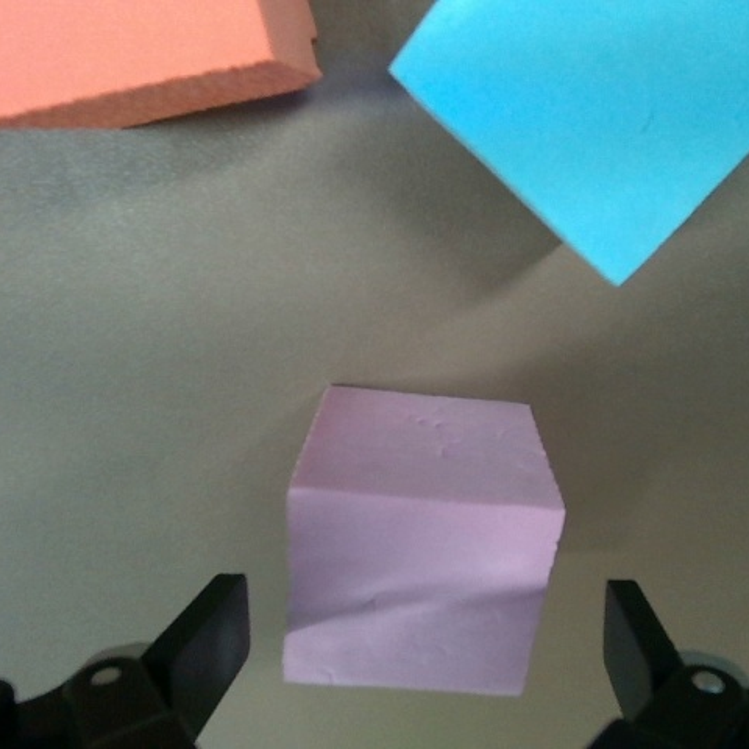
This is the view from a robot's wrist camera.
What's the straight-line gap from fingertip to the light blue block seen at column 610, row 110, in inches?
5.1 in
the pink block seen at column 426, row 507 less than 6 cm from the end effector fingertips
yes
